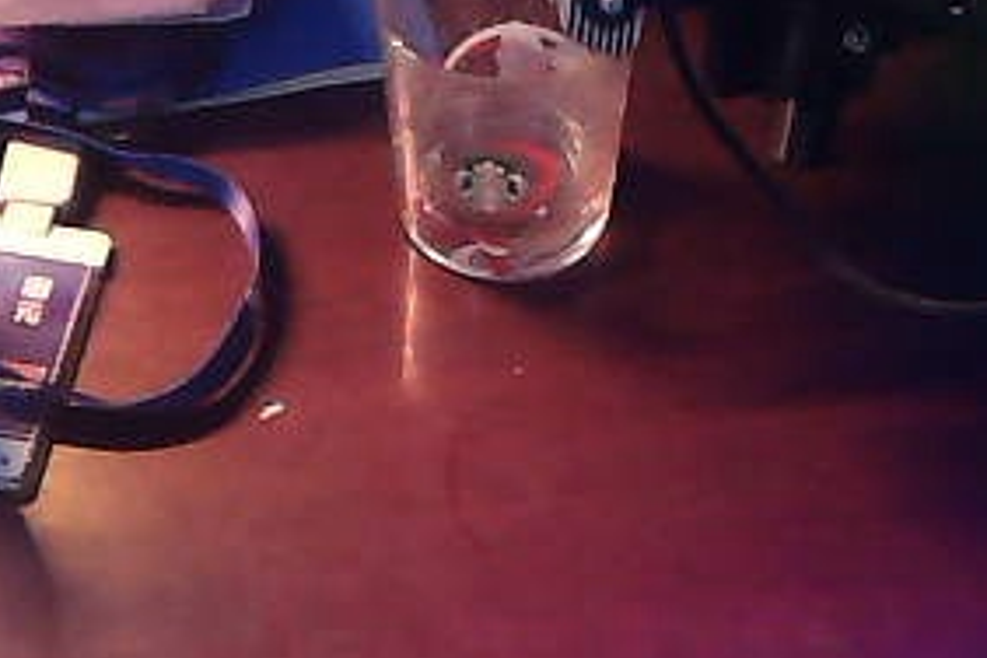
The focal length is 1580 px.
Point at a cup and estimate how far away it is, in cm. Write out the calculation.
Location: (509, 106)
Opposite edges: (391, 107), (625, 84)
Size in pixels = √((625 - 391)² + (107 - 84)²) = 235 px
Physical size ≈ 7.1 cm
Distance from the camera = focal length × physical size / size in pixels = 1580 × 7.1 / 235 = 47.7 cm
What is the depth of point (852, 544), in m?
0.483
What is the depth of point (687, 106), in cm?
58.1
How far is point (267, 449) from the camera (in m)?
0.497
